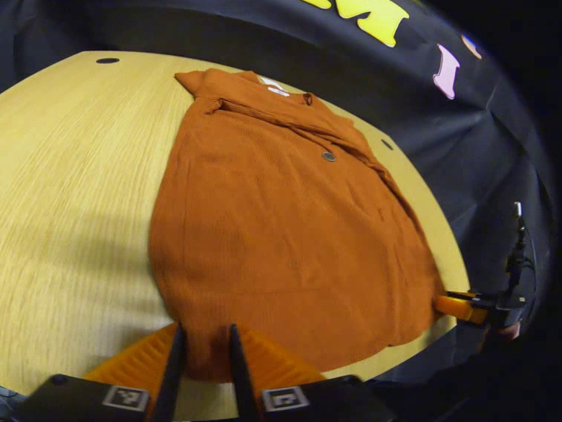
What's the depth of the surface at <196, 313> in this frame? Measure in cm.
12.4
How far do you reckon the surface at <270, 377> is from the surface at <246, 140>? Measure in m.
0.256
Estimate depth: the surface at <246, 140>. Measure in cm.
26.3
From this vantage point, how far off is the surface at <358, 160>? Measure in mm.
397
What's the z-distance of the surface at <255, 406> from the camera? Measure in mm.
57
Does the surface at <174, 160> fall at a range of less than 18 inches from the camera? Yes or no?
Yes.
